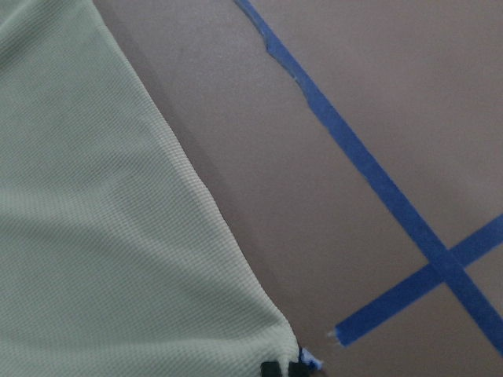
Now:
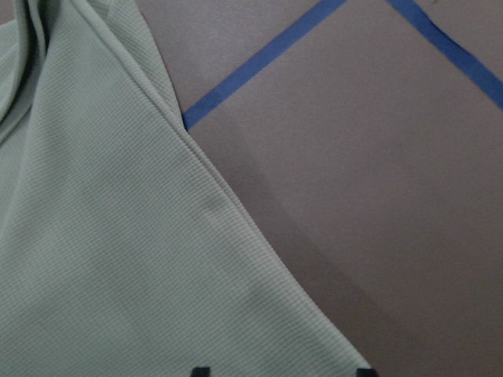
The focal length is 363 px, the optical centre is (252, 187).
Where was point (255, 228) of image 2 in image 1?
out of view
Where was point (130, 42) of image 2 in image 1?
out of view
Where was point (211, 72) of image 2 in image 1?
out of view
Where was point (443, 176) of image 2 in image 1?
out of view
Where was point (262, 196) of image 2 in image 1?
out of view
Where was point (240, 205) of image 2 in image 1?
out of view
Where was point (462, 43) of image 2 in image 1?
out of view
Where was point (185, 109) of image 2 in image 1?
out of view
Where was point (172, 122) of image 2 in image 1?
out of view
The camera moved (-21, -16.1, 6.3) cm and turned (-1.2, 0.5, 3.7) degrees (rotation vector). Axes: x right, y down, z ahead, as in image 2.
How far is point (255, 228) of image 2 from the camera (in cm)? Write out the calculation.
Match in image 1: out of view, so can't triangulate
Depth: about 17.8 cm
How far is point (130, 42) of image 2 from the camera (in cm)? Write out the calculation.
Match in image 1: out of view, so can't triangulate
Depth: about 20.8 cm
